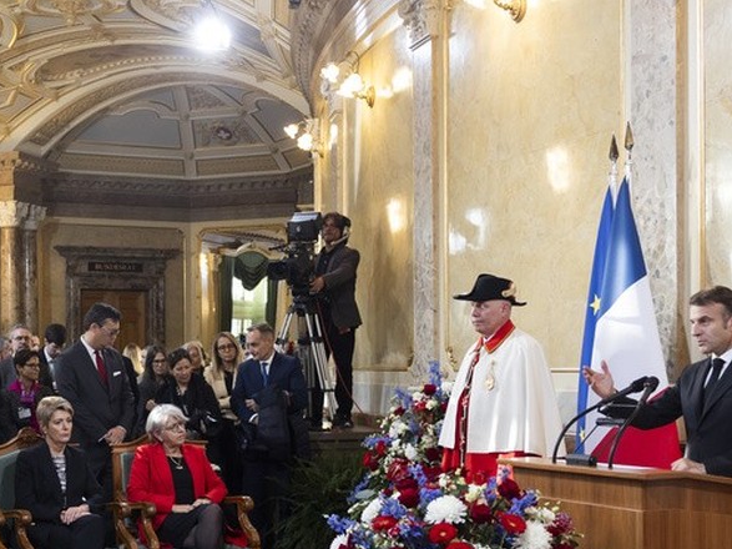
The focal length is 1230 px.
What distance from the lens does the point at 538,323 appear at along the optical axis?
6924 millimetres

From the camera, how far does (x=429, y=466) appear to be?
588 centimetres

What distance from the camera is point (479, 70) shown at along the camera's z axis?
7.62m

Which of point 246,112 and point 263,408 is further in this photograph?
point 246,112

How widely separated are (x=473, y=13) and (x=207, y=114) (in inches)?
452

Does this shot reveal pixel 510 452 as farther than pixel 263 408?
No

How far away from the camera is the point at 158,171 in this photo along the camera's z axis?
19.1m

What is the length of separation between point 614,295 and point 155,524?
233cm

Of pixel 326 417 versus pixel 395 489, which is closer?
pixel 395 489

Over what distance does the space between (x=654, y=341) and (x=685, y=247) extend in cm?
58

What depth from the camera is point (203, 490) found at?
19.0ft

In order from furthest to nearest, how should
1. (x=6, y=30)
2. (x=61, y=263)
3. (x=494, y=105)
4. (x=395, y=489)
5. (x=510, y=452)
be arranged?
1. (x=61, y=263)
2. (x=6, y=30)
3. (x=494, y=105)
4. (x=510, y=452)
5. (x=395, y=489)

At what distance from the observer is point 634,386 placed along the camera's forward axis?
4.24 m

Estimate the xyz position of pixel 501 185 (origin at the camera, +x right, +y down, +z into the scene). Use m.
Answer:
(0.75, -0.50, 7.33)

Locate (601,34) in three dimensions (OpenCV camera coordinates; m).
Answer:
(1.13, -1.17, 6.49)

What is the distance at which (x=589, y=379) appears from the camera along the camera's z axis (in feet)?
17.8

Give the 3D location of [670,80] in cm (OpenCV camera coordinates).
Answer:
(134, -86, 600)

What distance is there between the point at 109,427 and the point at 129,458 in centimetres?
135

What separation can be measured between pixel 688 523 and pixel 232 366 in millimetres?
6269

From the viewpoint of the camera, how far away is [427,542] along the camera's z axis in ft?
12.0

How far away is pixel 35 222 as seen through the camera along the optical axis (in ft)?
57.2

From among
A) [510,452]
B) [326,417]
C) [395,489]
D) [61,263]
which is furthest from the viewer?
[61,263]

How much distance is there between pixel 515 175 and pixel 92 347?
265 cm
